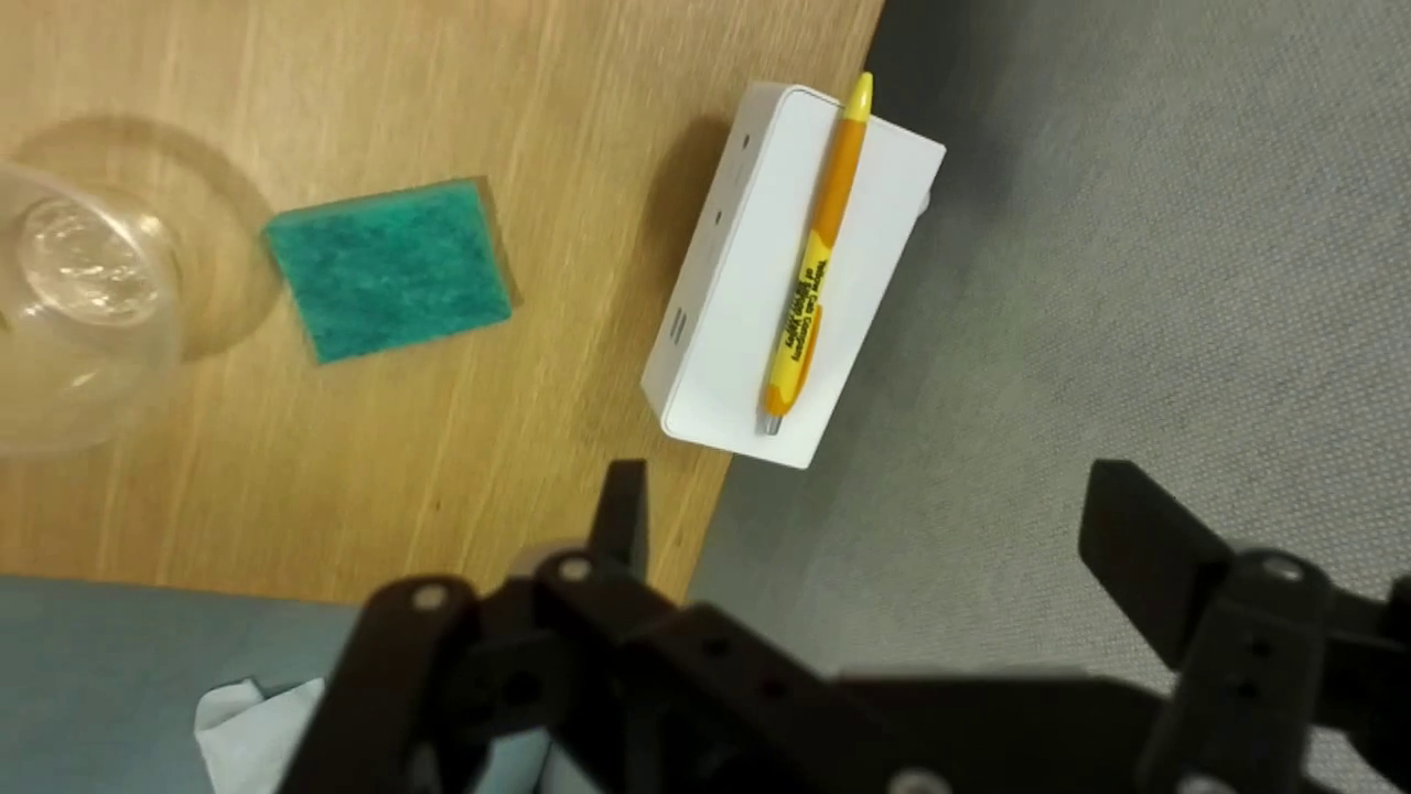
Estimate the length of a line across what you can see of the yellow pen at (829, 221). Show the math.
True span ≈ 13.9 cm
Edge pixels: (771, 435), (869, 74)
Span in the image = √((869 − 771)² + (435 − 74)²) = 374 px
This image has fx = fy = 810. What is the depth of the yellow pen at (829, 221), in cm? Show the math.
Distance = focal length × true span / span in the image = 810 × 13.9 / 374 = 30.1 cm
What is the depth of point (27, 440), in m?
0.311
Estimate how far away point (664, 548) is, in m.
0.430
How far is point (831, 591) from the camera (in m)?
0.455
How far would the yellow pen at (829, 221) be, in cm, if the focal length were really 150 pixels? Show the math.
Distance = focal length × true span / span in the image = 150 × 13.9 / 374 = 5.6 cm
